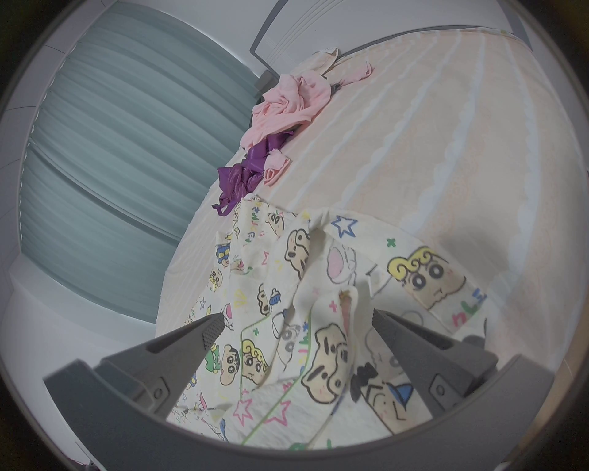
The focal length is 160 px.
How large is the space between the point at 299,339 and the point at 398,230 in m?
0.12

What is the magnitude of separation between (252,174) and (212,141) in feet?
4.00

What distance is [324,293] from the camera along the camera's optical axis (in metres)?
0.12

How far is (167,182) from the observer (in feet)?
3.75

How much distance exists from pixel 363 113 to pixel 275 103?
0.30m

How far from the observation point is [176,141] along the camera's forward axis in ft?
3.39

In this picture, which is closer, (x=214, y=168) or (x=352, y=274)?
(x=352, y=274)

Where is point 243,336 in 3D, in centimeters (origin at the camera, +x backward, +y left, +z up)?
(-16.2, 5.8, -11.7)

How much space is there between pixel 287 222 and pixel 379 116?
0.21 metres

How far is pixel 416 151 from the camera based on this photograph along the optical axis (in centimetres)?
12.3

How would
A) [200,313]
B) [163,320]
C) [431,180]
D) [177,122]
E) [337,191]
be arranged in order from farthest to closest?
[177,122]
[163,320]
[200,313]
[337,191]
[431,180]

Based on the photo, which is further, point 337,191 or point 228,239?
point 228,239

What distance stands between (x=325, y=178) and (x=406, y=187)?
108mm

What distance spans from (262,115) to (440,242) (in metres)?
0.54

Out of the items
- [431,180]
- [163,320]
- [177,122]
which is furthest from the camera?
[177,122]

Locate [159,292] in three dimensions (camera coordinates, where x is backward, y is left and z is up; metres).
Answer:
(-1.519, 1.652, -0.692)

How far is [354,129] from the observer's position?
20.6cm

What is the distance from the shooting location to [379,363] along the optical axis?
76mm

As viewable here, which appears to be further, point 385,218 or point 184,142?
point 184,142

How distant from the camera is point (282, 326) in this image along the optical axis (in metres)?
0.14

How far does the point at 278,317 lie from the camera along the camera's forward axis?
0.15m

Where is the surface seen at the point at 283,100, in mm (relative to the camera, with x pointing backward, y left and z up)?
(-326, 27, 340)

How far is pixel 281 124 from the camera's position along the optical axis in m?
0.32
